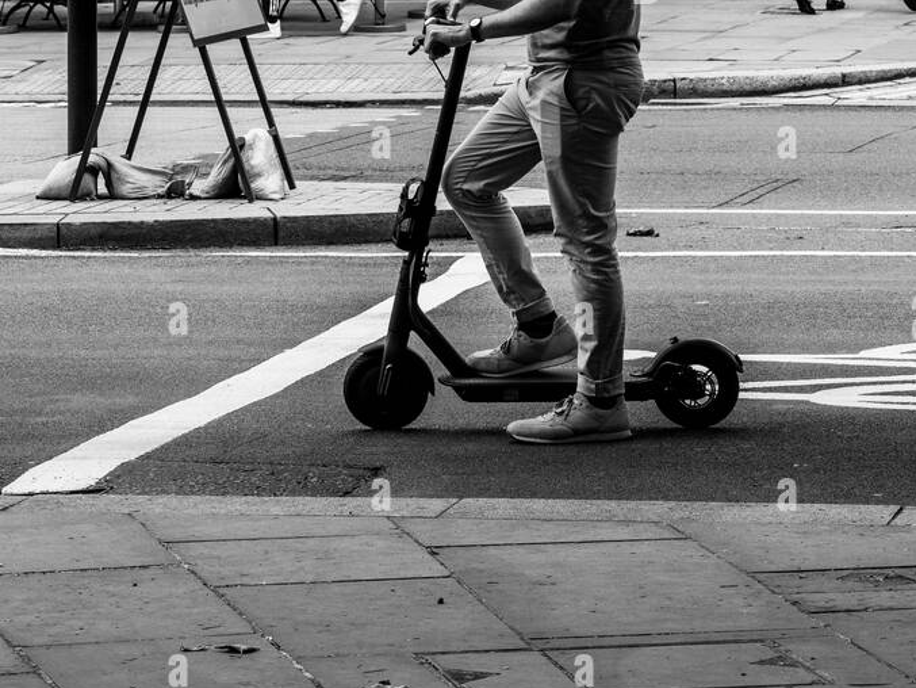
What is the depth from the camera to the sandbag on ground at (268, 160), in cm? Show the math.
Edge pixels: (250, 129), (276, 202)
Actual size parallel to the image plane ≈ 33.9 cm
Size in the image = √((276 − 250)² + (202 − 129)²) = 77 px
Focal length ≈ 2940 px
Distance = focal length × actual size ÷ size in the image = 2940 × 33.9 ÷ 77 = 1294.4 cm
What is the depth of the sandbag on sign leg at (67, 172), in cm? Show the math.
Edge pixels: (35, 195), (108, 195)
Actual size parallel to the image plane ≈ 32.3 cm
Size in the image = 108 − 35 = 73 px
Distance = focal length × actual size ÷ size in the image = 2940 × 32.3 ÷ 73 = 1300.8 cm
